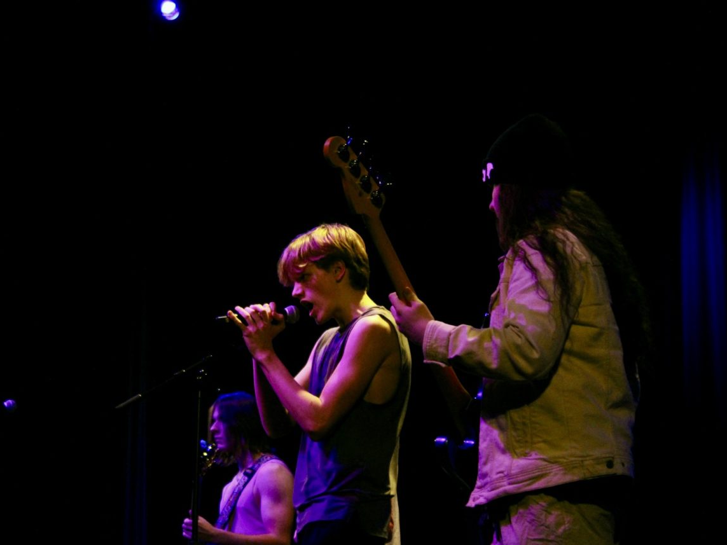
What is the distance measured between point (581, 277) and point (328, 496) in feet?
3.69

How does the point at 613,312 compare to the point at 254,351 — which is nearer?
the point at 613,312

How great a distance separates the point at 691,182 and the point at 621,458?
2.95m

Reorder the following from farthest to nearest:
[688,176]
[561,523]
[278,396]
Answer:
[688,176]
[278,396]
[561,523]

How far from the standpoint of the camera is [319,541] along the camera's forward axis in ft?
8.00

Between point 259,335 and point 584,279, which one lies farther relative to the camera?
point 259,335

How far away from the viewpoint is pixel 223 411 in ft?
14.7

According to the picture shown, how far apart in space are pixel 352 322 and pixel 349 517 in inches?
28.0

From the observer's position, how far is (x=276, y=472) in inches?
163

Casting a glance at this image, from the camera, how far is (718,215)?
4.34 m

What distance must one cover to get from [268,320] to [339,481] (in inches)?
24.2

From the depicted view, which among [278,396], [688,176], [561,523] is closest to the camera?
[561,523]

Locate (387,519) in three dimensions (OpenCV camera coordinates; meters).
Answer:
(0.08, 0.84, 2.58)

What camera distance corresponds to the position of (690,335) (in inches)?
168

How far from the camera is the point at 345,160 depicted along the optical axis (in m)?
2.78

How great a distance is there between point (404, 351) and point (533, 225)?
904mm

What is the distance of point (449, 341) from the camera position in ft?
6.40

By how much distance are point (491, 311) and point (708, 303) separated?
2.68 m

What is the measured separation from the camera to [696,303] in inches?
170

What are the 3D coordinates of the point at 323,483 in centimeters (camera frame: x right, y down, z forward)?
(-13, 70, 253)

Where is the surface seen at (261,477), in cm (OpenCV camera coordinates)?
(-55, 111, 413)

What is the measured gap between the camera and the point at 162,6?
496 cm

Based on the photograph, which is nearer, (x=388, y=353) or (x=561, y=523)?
(x=561, y=523)
